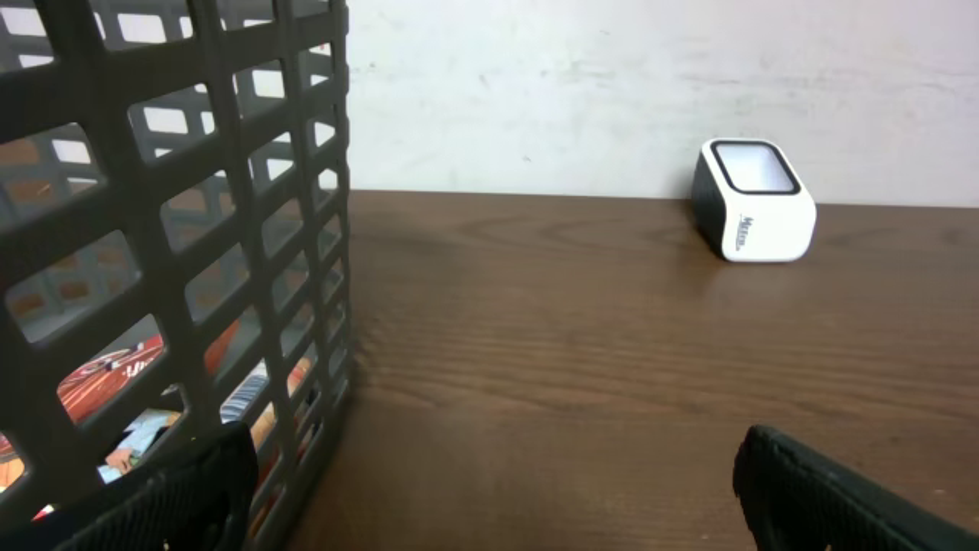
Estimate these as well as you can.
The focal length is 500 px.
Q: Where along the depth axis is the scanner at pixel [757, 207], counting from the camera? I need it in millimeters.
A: Its depth is about 453 mm.
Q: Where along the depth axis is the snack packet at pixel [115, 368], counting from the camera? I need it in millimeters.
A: Its depth is about 218 mm.
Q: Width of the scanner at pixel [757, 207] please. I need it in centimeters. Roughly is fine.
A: 12 cm wide.
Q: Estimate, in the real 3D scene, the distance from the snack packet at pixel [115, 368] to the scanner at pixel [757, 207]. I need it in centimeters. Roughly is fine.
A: Approximately 48 cm.
